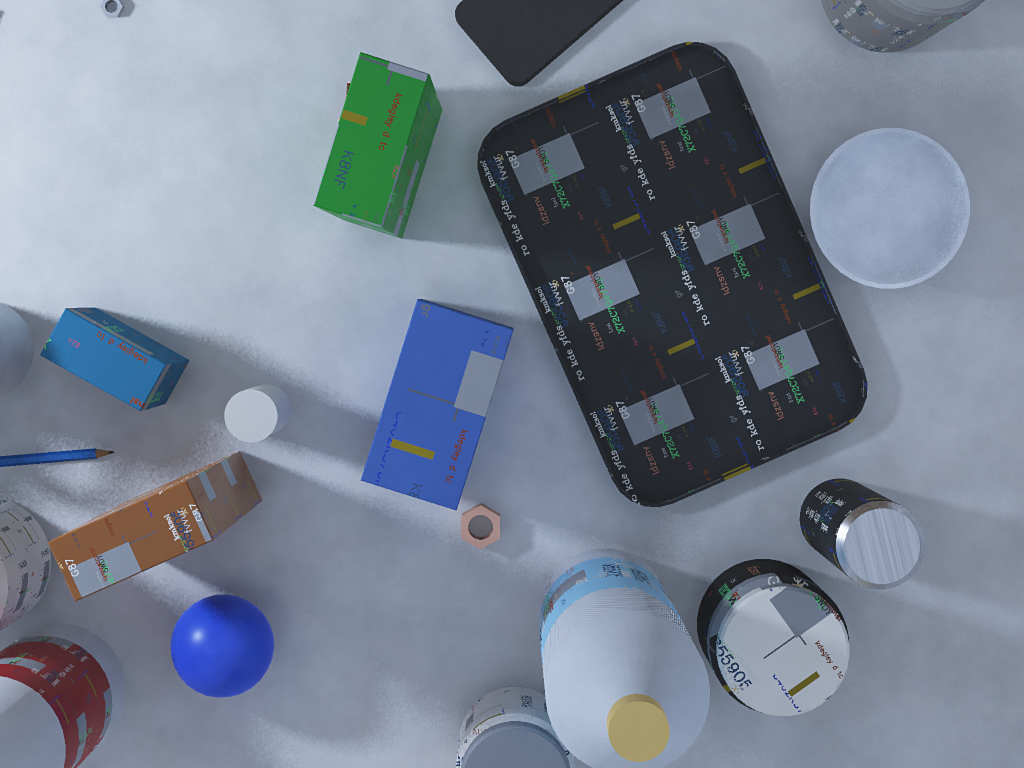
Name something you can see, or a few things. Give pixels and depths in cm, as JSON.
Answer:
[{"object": "nut", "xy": [472, 537], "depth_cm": 111.6}, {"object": "cylinder", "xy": [257, 413], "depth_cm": 106.0}]

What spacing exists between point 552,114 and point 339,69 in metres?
0.144

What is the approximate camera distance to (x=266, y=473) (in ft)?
3.699

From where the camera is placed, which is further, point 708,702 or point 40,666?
point 40,666

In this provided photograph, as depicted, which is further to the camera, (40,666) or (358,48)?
(358,48)

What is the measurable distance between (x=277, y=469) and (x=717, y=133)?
14.49 inches

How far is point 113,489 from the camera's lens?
112.8 centimetres

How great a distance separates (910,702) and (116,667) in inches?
20.97

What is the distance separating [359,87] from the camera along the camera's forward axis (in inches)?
36.86

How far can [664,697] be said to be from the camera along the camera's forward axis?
0.851 metres

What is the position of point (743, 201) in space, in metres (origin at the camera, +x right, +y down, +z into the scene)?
(0.153, -0.121, 1.116)

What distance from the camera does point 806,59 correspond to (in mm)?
1114

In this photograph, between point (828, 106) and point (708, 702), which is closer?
point (708, 702)

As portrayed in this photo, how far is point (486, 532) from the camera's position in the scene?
1.130m

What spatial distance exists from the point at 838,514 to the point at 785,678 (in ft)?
0.354

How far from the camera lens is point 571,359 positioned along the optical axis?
3.678 ft

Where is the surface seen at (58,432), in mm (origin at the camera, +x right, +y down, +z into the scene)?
(-303, 32, 1126)

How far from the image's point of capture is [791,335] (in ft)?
3.676
